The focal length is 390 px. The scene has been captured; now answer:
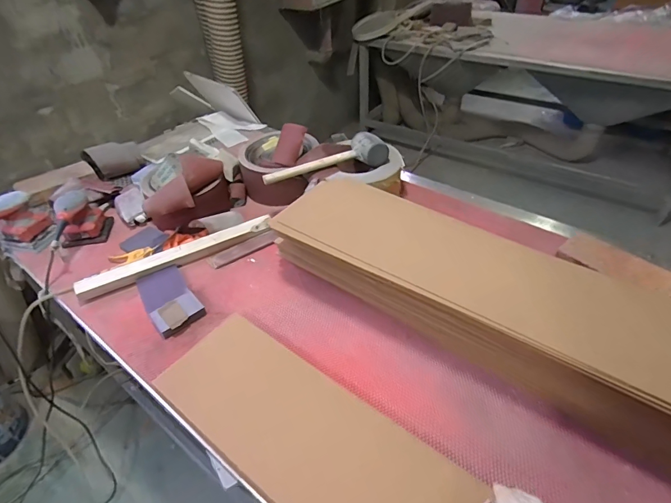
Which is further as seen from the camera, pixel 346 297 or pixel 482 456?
pixel 346 297

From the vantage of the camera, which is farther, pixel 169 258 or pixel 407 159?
pixel 407 159

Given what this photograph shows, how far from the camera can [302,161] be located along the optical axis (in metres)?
1.105

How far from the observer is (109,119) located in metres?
1.643

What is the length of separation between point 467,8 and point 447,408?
2353 mm

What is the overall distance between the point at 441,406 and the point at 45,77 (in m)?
1.704

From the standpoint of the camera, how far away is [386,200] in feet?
2.856

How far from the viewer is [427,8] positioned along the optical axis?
93.77 inches

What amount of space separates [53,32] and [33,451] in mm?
1540

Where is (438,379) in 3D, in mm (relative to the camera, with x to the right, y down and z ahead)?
(193, 241, 728)

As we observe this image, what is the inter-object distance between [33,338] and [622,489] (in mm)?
1940

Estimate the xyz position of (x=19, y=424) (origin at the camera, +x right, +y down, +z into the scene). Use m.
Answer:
(-1.184, 0.650, 1.457)

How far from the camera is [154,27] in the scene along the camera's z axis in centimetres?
164.0

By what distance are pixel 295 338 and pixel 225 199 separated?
551 millimetres

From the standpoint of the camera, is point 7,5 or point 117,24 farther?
point 117,24

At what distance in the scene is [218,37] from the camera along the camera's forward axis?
5.415ft

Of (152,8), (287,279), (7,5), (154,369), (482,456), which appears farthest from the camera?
(152,8)

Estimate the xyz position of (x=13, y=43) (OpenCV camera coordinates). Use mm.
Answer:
(-1084, -701, 1309)

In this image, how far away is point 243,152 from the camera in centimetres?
117.2

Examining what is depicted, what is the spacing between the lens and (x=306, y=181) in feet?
3.576

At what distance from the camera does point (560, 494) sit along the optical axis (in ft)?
1.940

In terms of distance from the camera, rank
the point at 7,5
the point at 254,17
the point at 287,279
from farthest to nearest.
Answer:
the point at 254,17
the point at 7,5
the point at 287,279

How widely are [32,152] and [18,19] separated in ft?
1.452
